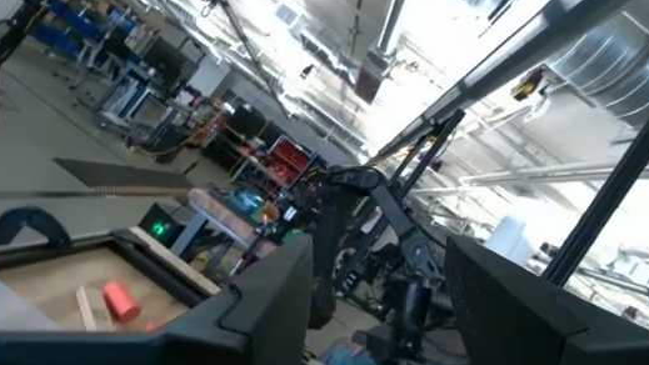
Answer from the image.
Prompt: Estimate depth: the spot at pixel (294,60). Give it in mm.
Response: About 5388 millimetres from the camera.

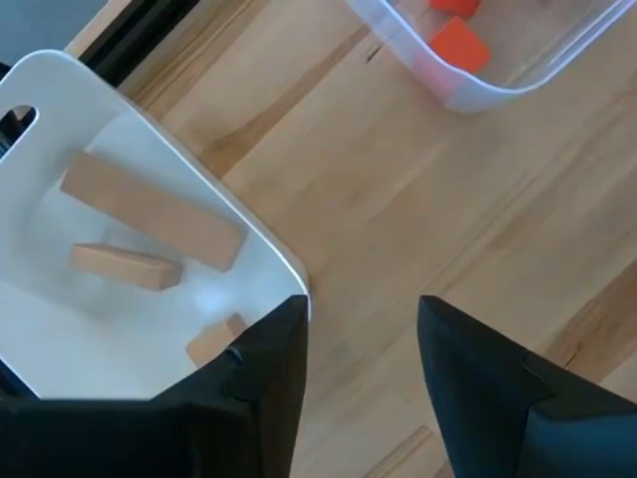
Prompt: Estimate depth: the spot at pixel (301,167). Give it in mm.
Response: About 285 millimetres from the camera.

